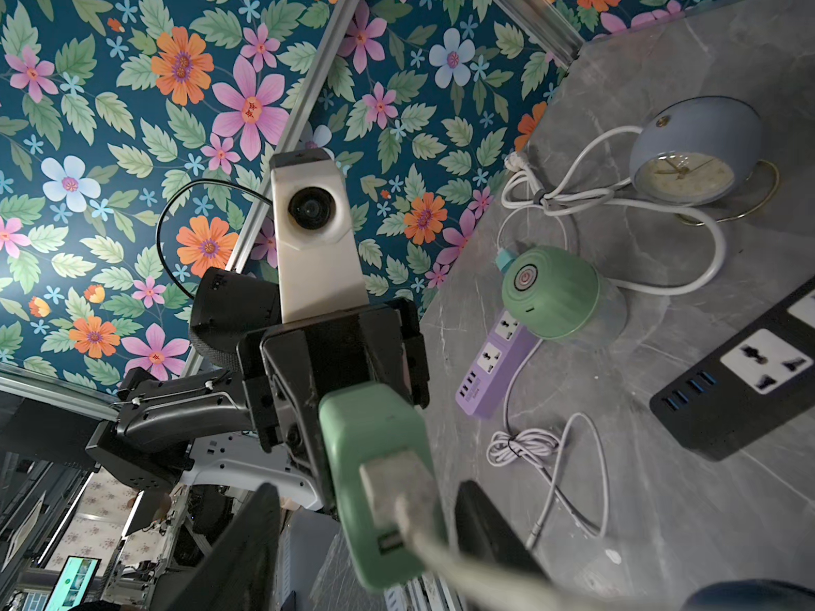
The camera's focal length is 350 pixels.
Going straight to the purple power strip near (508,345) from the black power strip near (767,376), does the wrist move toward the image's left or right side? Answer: left
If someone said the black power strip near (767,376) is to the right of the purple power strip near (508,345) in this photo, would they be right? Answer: yes
